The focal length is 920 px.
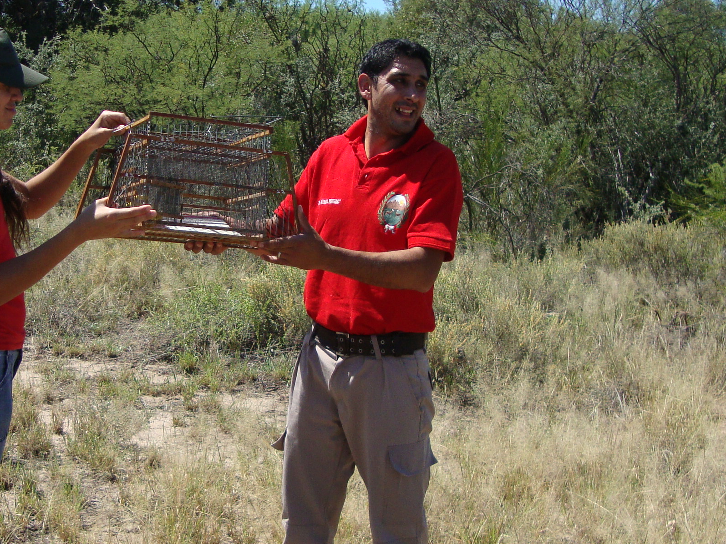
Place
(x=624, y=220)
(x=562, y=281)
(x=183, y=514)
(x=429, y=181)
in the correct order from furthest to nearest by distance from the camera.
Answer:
1. (x=624, y=220)
2. (x=562, y=281)
3. (x=183, y=514)
4. (x=429, y=181)

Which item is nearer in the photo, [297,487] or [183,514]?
[297,487]

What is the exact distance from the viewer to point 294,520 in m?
3.31

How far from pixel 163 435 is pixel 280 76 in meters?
9.98

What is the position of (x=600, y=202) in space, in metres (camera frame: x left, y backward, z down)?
(-3.85, -15.96, -1.17)

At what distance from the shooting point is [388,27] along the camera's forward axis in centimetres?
1741

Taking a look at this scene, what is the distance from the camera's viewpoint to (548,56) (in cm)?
1676

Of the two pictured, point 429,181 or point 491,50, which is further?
point 491,50

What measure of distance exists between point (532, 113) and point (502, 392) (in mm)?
9937

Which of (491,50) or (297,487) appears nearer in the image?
(297,487)

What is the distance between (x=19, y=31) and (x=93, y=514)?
764 inches

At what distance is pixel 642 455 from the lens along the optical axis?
5671 millimetres

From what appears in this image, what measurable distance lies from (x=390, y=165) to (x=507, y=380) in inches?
163

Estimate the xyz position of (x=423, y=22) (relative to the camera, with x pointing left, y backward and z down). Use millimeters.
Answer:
(-1150, -18406, -4907)

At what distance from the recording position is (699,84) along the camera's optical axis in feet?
54.6

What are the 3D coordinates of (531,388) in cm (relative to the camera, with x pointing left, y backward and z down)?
(-118, -690, 83)

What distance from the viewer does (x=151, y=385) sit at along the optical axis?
6.81m

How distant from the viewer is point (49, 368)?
6893mm

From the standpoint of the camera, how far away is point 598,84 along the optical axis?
16.1 metres

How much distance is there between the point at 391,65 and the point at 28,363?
5.03m

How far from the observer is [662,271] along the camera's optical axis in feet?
36.8

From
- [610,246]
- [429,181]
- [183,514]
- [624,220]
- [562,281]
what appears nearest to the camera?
[429,181]

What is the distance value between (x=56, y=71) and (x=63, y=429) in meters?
12.8
